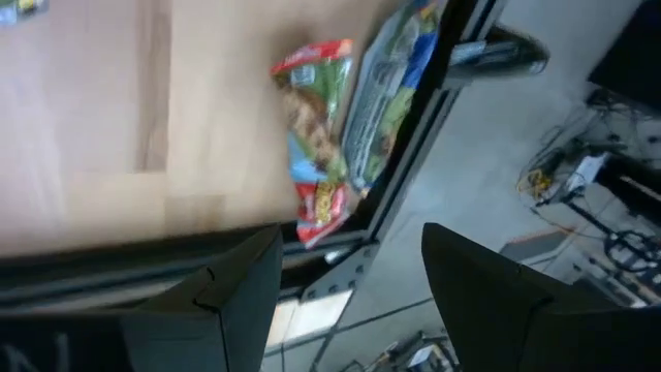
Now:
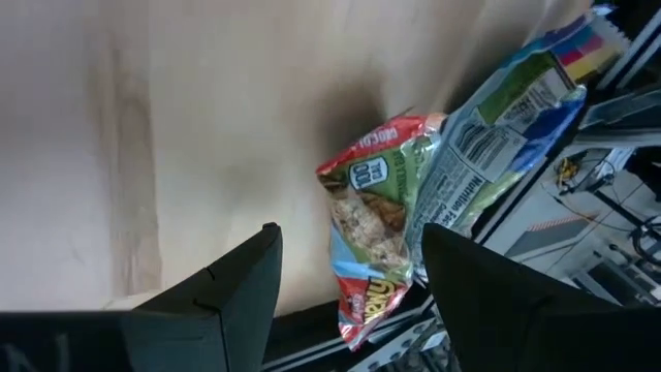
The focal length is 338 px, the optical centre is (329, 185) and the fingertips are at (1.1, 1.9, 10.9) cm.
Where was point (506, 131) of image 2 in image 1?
[398, 62]
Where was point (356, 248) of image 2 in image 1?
[301, 140]
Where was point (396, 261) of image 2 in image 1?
[329, 150]
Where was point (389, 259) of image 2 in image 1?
[324, 147]
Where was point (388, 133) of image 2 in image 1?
[315, 50]
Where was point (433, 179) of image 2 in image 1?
[361, 104]
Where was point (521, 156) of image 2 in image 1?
[408, 75]
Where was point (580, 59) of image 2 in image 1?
[428, 6]
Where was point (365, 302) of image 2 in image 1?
[315, 200]
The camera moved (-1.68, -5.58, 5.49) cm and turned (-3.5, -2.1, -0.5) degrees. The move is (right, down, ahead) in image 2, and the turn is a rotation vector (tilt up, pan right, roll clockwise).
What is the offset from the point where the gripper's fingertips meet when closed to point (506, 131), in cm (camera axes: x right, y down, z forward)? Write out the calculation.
Same point in image 1: (398, 62)
Lens distortion: small
Corrected for the turn = (398, 62) rotated by (3.5, 2.1, 0.5) degrees = (414, 38)
Disparity in y = 38 - 131 = -93 px
Pixels from centre = 38 - 185 = -147 px
Depth = (focal length * move down - pixels from centre * move ahead) / disparity = (338 * (-5.58) - (-147) * 5.49) / (-93) = (-1886.04 - (-807.03)) / (-93) = -1079.01 / (-93) = 11.6 cm
Right of the camera = (x - centre x) * depth / focal length = (506 - 329) * 11.6 / 338 = 6.1 cm
Down from the camera = (y - centre y) * depth / focal length = (131 - 185) * 11.6 / 338 = -1.9 cm
Offset = (right, down, depth) - fingertips = (6.1, -1.9, 11.6) - (1.1, 1.9, 10.9) = (5.0, -3.8, 0.7) cm
If I closed now, would that point be between the fingertips? no
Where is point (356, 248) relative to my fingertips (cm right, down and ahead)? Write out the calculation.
Same point in image 1: (301, 140)
Lens distortion: small
Corrected for the turn = (301, 140) rotated by (3.5, 2.1, 0.5) degrees = (314, 119)
Disparity in y = 119 - 248 = -129 px
Pixels from centre = 119 - 185 = -66 px
Depth = (focal length * move down - pixels from centre * move ahead) / disparity = (338 * (-5.58) - (-66) * 5.49) / (-129) = (-1886.04 - (-362.34)) / (-129) = -1523.7 / (-129) = 11.8 cm
Right of the camera = (x - centre x) * depth / focal length = (356 - 329) * 11.8 / 338 = 0.9 cm
Down from the camera = (y - centre y) * depth / focal length = (248 - 185) * 11.8 / 338 = 2.2 cm
Offset = (right, down, depth) - fingertips = (0.9, 2.2, 11.8) - (1.1, 1.9, 10.9) = (-0.2, 0.3, 0.9) cm
If I closed now, would that point be between the fingertips? maybe
